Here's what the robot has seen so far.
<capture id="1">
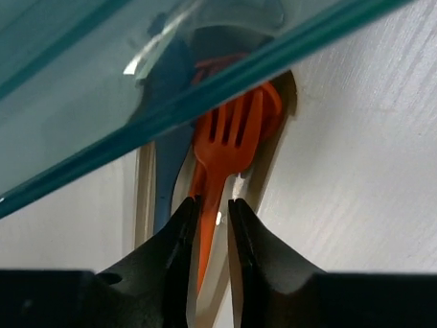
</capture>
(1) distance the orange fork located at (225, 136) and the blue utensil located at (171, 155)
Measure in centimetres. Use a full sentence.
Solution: The orange fork located at (225, 136) and the blue utensil located at (171, 155) are 2.9 centimeters apart.
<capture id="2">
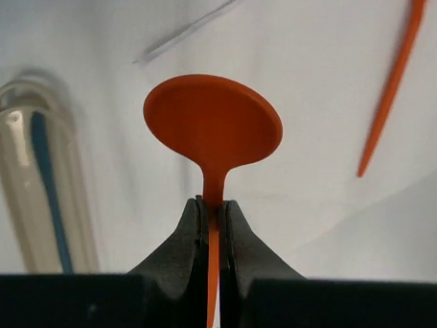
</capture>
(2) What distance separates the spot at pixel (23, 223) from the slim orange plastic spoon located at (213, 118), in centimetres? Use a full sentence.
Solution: The distance of the spot at pixel (23, 223) from the slim orange plastic spoon located at (213, 118) is about 21.4 centimeters.
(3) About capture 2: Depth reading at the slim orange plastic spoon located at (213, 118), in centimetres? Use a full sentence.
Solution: The photo places the slim orange plastic spoon located at (213, 118) at a depth of 11.7 centimeters.
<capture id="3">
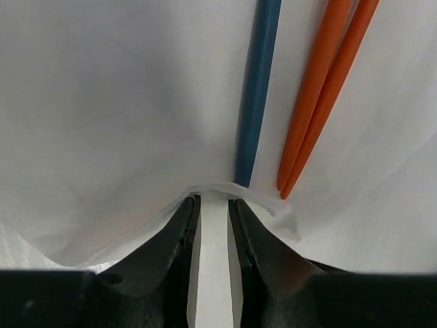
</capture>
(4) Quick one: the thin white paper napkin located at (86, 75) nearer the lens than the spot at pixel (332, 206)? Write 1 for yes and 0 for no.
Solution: 1
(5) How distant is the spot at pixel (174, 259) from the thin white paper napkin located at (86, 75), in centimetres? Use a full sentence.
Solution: The distance of the thin white paper napkin located at (86, 75) from the spot at pixel (174, 259) is about 6.5 centimeters.
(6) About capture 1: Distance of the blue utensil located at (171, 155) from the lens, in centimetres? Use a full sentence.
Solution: Judging by eye, the blue utensil located at (171, 155) is 15.2 centimeters from the camera.
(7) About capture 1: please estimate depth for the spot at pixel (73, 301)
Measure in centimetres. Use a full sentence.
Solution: The distance between the lens and the spot at pixel (73, 301) is 3.2 centimeters.
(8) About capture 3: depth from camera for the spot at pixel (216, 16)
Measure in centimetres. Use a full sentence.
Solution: The spot at pixel (216, 16) has a depth from the camera of 12.4 centimeters.
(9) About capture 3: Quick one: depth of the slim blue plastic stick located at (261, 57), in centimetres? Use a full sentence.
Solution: The z-distance from the camera to the slim blue plastic stick located at (261, 57) is 13.6 centimeters.
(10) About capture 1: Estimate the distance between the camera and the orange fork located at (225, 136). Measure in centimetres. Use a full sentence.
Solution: The distance from the camera to the orange fork located at (225, 136) is 13.5 centimeters.
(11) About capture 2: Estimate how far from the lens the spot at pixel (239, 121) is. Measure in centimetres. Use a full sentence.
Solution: The distance from the camera to the spot at pixel (239, 121) is 11.7 centimeters.
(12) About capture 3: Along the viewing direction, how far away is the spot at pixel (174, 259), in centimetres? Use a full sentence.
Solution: The estimated depth of the spot at pixel (174, 259) from the camera is 8.6 centimeters.
